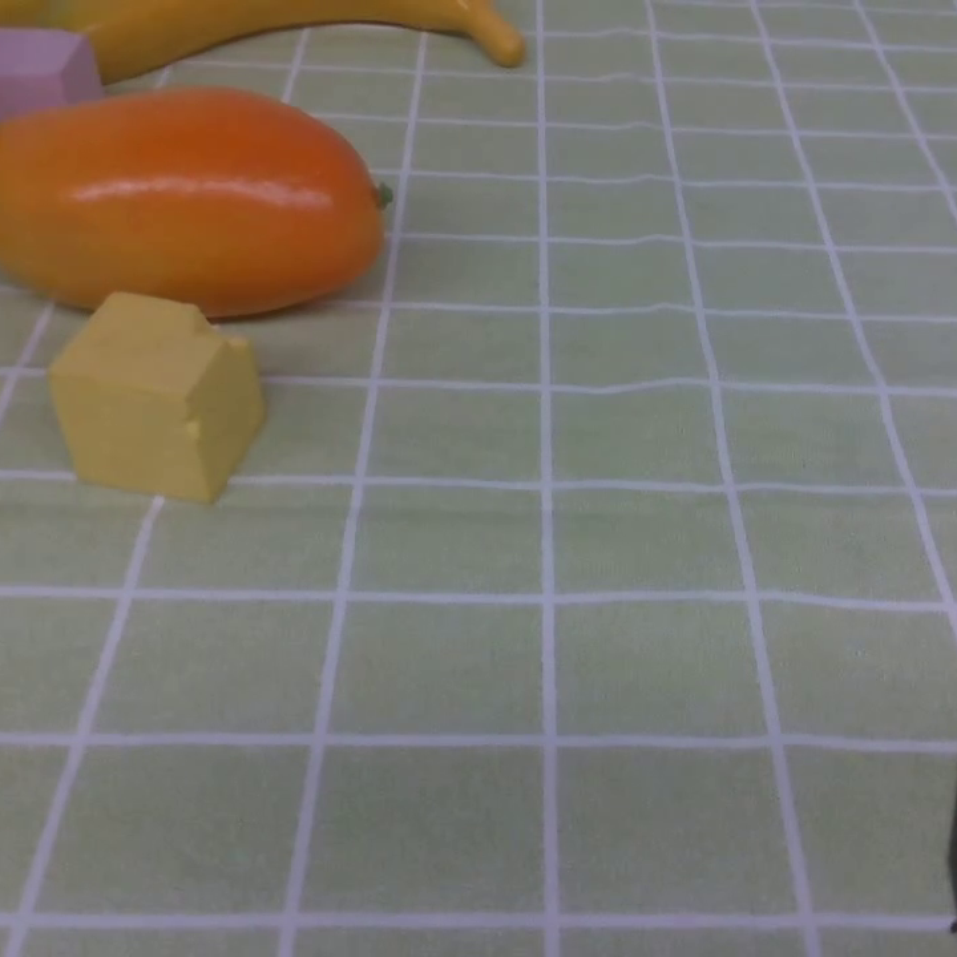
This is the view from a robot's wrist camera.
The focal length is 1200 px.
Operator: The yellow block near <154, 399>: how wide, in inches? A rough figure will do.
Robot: 2 in
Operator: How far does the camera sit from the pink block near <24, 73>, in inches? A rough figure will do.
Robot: 15 in
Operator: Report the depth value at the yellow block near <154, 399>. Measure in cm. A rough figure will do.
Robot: 28 cm
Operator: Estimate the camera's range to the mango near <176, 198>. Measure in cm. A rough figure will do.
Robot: 33 cm
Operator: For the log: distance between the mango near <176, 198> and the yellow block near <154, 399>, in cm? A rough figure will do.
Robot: 7 cm
